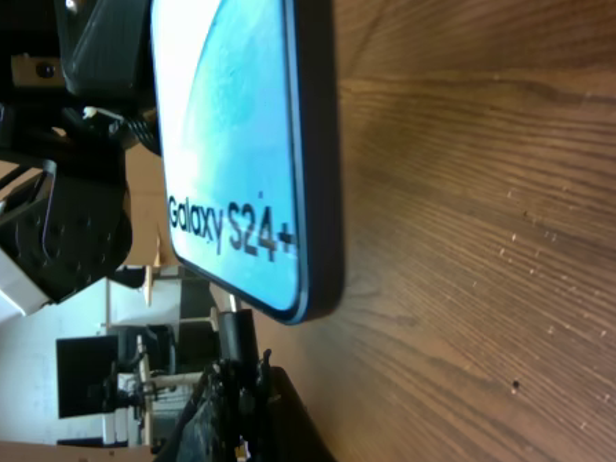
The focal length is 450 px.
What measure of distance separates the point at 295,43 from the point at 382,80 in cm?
31.6

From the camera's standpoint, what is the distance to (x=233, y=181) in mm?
82

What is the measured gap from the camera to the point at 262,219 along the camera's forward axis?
2.92 inches

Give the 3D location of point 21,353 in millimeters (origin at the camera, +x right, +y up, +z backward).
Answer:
(-2826, -1214, -4120)

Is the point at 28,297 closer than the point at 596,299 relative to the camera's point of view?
No

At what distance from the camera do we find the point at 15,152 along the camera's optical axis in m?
0.209

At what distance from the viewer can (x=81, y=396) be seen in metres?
3.242

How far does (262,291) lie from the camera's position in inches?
3.06

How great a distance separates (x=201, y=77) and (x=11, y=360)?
16.738 ft

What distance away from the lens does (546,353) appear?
0.759ft

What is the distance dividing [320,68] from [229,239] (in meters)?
0.039

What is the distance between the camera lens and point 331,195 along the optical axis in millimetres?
66

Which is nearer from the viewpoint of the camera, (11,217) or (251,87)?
(251,87)

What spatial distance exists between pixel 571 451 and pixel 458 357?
0.245ft

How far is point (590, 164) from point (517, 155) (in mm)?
39

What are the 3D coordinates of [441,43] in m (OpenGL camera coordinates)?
(0.085, 0.121, -0.297)

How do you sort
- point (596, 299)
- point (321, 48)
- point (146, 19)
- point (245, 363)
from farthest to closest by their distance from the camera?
point (596, 299) → point (146, 19) → point (245, 363) → point (321, 48)

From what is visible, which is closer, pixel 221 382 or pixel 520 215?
pixel 221 382

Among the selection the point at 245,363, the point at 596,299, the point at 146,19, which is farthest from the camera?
the point at 596,299

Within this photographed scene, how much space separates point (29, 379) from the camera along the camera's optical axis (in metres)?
4.145

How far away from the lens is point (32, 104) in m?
0.148

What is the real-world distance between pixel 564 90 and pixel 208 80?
0.652 feet

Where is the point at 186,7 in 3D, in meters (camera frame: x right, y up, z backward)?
(-0.025, 0.046, -0.088)
